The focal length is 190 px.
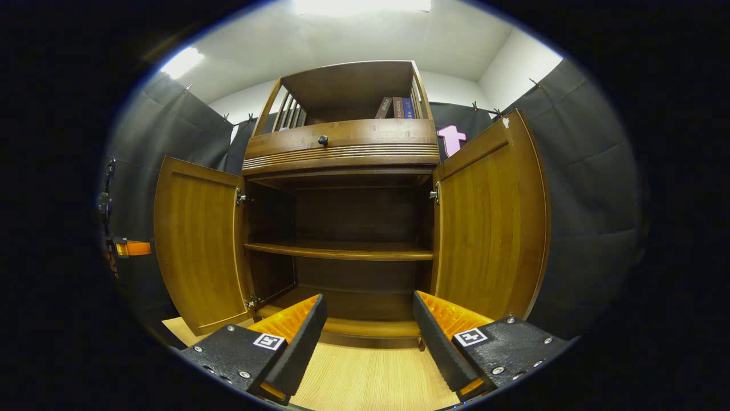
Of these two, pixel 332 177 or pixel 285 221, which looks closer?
pixel 332 177

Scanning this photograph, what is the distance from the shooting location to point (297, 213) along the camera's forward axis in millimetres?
804

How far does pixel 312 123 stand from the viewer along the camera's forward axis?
0.86 m

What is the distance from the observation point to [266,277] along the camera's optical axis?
551 mm

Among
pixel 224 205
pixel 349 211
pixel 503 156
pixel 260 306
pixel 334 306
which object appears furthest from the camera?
pixel 349 211

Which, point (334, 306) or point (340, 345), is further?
point (334, 306)

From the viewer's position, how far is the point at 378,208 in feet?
2.56

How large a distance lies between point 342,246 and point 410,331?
379 mm

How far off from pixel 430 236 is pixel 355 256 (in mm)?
214

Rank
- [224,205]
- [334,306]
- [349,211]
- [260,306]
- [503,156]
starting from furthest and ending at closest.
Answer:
1. [349,211]
2. [334,306]
3. [260,306]
4. [224,205]
5. [503,156]

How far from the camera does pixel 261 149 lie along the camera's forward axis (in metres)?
0.44

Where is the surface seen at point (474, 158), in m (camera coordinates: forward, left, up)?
(0.230, -0.163, 0.088)

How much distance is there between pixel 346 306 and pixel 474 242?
23.68 inches

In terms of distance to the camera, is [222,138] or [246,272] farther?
[222,138]

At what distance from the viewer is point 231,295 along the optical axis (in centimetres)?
37.4

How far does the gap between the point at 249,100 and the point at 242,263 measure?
1956mm

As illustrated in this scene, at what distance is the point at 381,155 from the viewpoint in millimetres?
408

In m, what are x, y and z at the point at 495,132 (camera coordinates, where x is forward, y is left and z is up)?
(0.165, -0.161, 0.110)

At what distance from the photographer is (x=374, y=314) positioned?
0.56 m

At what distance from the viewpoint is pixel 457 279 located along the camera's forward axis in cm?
27.6

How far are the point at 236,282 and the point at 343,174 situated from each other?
1.604 ft

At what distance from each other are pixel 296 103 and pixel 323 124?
52.0cm

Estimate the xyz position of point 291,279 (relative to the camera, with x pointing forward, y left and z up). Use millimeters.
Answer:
(733, 347, -364)
